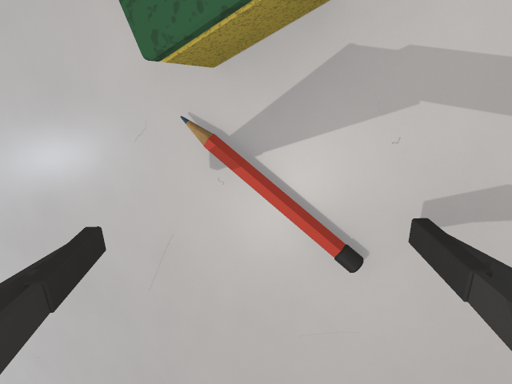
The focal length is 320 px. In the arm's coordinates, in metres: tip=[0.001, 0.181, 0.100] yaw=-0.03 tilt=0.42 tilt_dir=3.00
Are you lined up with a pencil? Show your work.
Pencil: pixel (278, 198)
Going straight down, the gripper lands at: (280, 211)
Gap right in the image ≈ 0.000 m
Gap up in the image ≈ 0.006 m
Image right, in the arm's axes = (cos(yaw), sin(yaw)) = (cos(-0.03), sin(-0.03)) = (1.000, -0.030)
Image up, in the arm's axes = (-sin(yaw), cos(yaw)) = (0.030, 1.000)
Move = gap right × image right + gap up × image up = 0.000 × (1.000, -0.030) + 0.006 × (0.030, 1.000) = (0.000, 0.006) m
New position = tip + move = (0.001, 0.181) + (0.000, 0.006) = (0.001, 0.187) m
Distance to move = √(0.000² + 0.006²) = 0.006 m
Lined up (within 0.02 m)? 0.006 < 0.02, so yes
